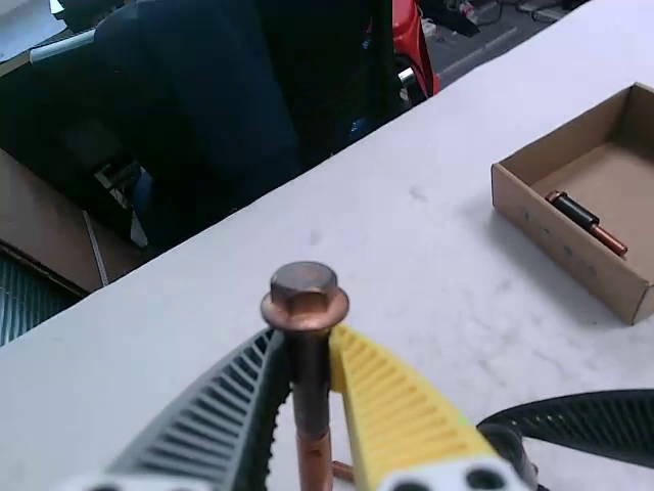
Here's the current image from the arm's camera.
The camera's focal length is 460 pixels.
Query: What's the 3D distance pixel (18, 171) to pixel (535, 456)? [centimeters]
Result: ~204.5 centimeters
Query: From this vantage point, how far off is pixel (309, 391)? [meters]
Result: Its depth is about 0.131 meters.
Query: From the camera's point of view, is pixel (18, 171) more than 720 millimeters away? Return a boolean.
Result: True
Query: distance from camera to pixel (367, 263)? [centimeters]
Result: Around 45.1 centimeters.
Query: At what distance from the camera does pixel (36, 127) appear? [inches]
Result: The camera is 74.6 inches from pixel (36, 127).
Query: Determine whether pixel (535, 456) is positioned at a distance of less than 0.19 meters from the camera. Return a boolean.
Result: False
